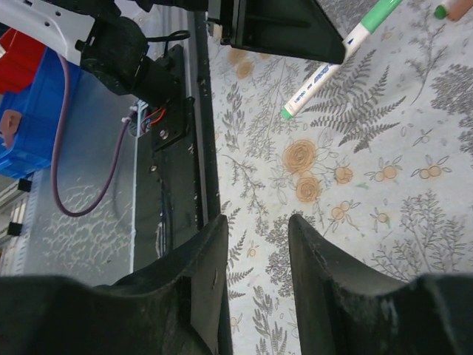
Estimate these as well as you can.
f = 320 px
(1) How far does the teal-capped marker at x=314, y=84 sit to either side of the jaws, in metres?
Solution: I need to move sideways to line up with the teal-capped marker at x=314, y=84, and the move is 0.045 m to the right.
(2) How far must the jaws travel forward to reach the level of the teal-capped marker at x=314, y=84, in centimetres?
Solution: Counting only the direction the gripper points, the teal-capped marker at x=314, y=84 is ahead of the jaw tips by 14.3 cm.
